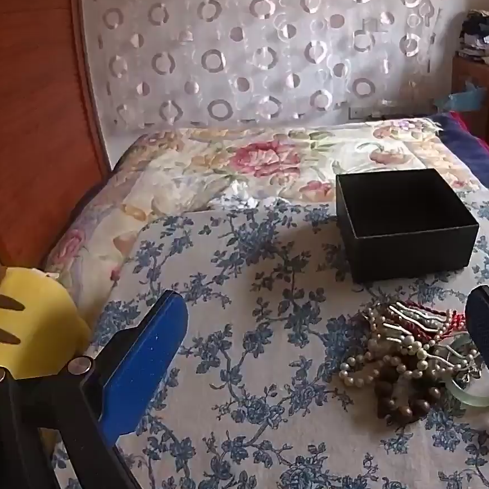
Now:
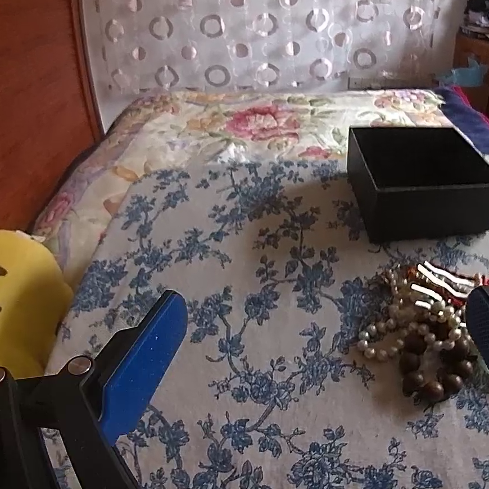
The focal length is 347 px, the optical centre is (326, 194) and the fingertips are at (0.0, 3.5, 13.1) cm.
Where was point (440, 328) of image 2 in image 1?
[410, 360]
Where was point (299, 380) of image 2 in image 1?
[288, 404]
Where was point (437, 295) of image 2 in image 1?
[407, 332]
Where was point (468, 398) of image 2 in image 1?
[436, 420]
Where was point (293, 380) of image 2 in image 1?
[283, 404]
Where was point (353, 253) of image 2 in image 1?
[339, 292]
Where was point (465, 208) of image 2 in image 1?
[440, 248]
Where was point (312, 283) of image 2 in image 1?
[301, 320]
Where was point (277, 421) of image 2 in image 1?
[269, 438]
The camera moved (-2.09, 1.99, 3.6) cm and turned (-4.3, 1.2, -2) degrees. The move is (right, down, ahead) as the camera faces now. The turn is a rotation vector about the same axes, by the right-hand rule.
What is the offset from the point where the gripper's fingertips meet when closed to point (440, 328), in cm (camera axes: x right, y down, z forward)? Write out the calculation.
In image 1: (410, 360)
Lens distortion: large, but it mostly cancels out here
Corrected for the turn = (410, 360) rotated by (4.3, -1.2, 2) degrees = (395, 331)
Shift in x = 395 - 440 = -45 px
Pixels from centre = 395 - 326 = 69 px
Depth = (focal length × move right - pixels from centre × move ahead) / shift = (347 × (-2.09) - 69 × 3.6) / (-45) = (-725.23 - 248.4) / (-45) = -973.63 / (-45) = 21.6 cm
Right of the camera ≈ 7.8 cm
Down from the camera ≈ 9.2 cm
Offset = (right, down, depth) - fingertips = (7.8, 9.2, 21.6) - (0.0, 3.5, 13.1) = (7.8, 5.7, 8.5) cm
Would the fingertips close on that exact spot? no
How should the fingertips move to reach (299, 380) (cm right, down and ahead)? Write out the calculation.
In image 1: (288, 404)
Lens distortion: too large to triangulate
Depth by eye ≈ 19.5 cm
Right of the camera ≈ -1.7 cm
Down from the camera ≈ 11.7 cm
Offset = (right, down, depth) - fingertips = (-1.7, 11.7, 19.5) - (0.0, 3.5, 13.1) = (-1.7, 8.2, 6.4) cm
Would the fingertips close on that exact spot? no
